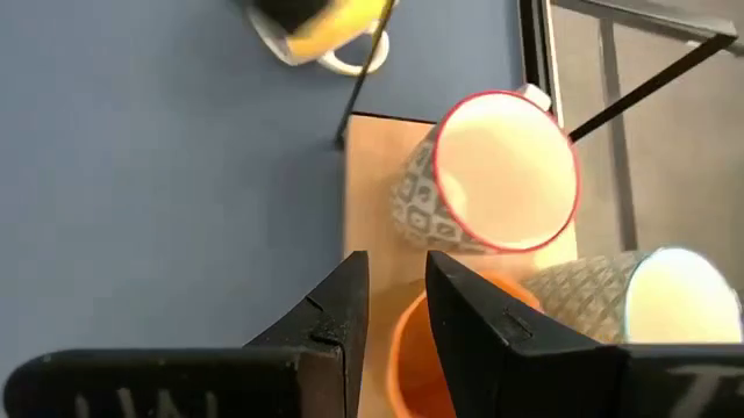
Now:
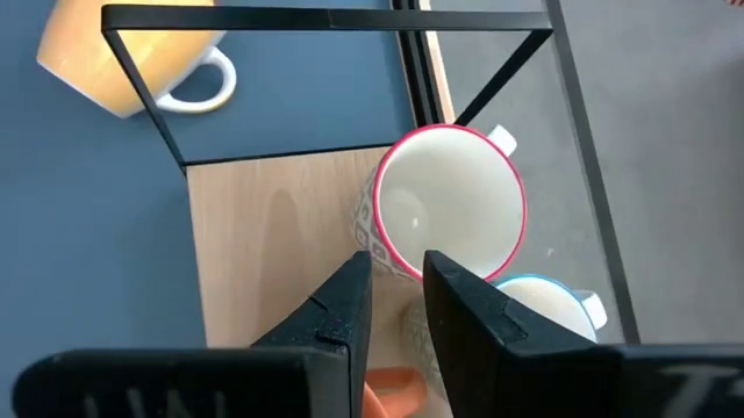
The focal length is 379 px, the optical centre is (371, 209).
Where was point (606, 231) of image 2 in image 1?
hidden
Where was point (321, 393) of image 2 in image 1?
on the gripper
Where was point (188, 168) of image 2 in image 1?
[352, 117]
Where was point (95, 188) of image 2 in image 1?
[255, 121]
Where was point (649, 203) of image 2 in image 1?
hidden
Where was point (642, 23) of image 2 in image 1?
[697, 95]
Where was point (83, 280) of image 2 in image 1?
[232, 199]
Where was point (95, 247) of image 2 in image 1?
[247, 173]
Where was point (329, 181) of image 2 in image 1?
hidden
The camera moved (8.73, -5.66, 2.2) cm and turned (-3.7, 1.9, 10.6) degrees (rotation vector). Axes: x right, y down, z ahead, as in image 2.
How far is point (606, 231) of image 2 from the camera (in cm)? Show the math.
In image 1: hidden, so can't triangulate
Estimated depth: about 159.7 cm
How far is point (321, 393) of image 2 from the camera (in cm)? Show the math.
In image 1: it moves with the camera, so can't triangulate
Estimated depth: about 4.5 cm
